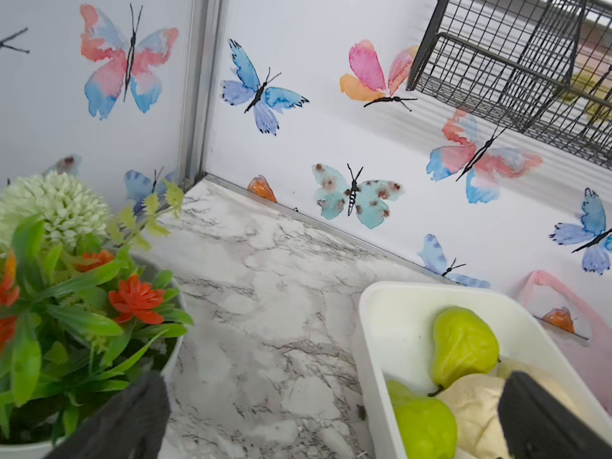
[request] Turning the image 90 degrees counterclockwise, in which half would the green pear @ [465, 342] land, bottom or top?
[reply] top
[request] If air were blown at the green pear from the outside inward toward the photo's middle, which way would the green pear be pushed, left or right?
[reply] left
